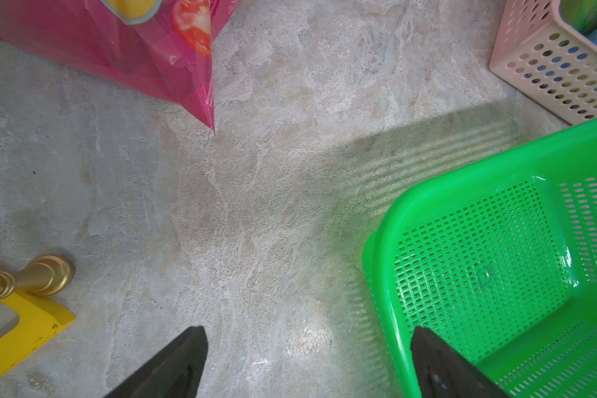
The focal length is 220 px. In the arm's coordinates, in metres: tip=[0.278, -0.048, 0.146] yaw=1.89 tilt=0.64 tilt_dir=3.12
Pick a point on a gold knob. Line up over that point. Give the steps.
Gold knob: at (54, 274)
Spot straight below the gripper: (279, 277)
Gap right in the picture: about -0.175 m
Gap up in the picture: about 0.012 m
Picture right, in the arm's axes = (cos(yaw), sin(yaw)) = (cos(1.89), sin(1.89)) = (-0.314, 0.949)
Picture up, in the arm's axes = (-sin(yaw), cos(yaw)) = (-0.949, -0.314)
Move = gap right * picture right + gap up * picture up = -0.175 * (-0.314, 0.949) + 0.012 * (-0.949, -0.314) = (0.044, -0.170) m
Target = tip + move = (0.278, -0.048) + (0.044, -0.170) = (0.322, -0.218) m
Distance to move = sqrt(0.044^2 + (-0.170)^2) = 0.176 m
Already lined up (within 0.02 m)? 0.176 >= 0.02, so no
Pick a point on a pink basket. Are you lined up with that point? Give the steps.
Pink basket: at (545, 57)
Spot straight below the gripper: (279, 277)
Gap right in the picture: about 0.318 m
Gap up in the picture: about 0.246 m
Picture right, in the arm's axes = (cos(yaw), sin(yaw)) = (cos(1.89), sin(1.89)) = (-0.314, 0.949)
Picture up, in the arm's axes = (-sin(yaw), cos(yaw)) = (-0.949, -0.314)
Move = gap right * picture right + gap up * picture up = 0.318 * (-0.314, 0.949) + 0.246 * (-0.949, -0.314) = (-0.333, 0.225) m
Target = tip + move = (0.278, -0.048) + (-0.333, 0.225) = (-0.055, 0.177) m
Distance to move = sqrt((-0.333)^2 + 0.225^2) = 0.402 m
Lined up (within 0.02 m)? 0.402 >= 0.02, so no
